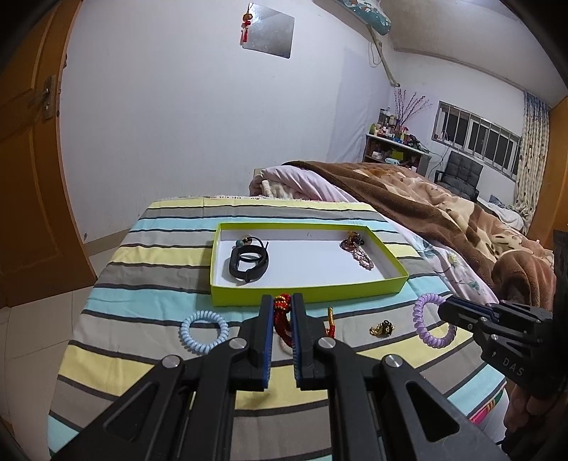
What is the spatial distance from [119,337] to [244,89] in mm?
1438

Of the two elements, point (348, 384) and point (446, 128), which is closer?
point (348, 384)

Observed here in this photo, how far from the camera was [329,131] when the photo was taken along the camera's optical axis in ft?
5.833

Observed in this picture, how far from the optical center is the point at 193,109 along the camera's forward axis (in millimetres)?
1013

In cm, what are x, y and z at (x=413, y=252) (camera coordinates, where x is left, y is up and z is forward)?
(-28.0, -1.9, 39.9)

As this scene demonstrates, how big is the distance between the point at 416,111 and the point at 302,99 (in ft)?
5.374

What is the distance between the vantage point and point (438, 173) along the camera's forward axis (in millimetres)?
1770

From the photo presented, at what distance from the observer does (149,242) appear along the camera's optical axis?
1.085ft

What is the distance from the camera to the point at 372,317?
0.846 feet

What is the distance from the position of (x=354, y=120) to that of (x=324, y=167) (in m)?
1.580

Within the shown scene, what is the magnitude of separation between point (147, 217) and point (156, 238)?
9.9cm

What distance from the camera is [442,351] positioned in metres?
0.206

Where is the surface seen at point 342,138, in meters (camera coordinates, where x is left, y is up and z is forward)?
(-0.618, 1.054, 1.936)

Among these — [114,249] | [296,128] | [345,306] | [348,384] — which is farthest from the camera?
[296,128]

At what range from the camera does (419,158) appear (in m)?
1.911

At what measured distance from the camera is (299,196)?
0.754 m

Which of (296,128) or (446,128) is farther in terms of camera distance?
(446,128)
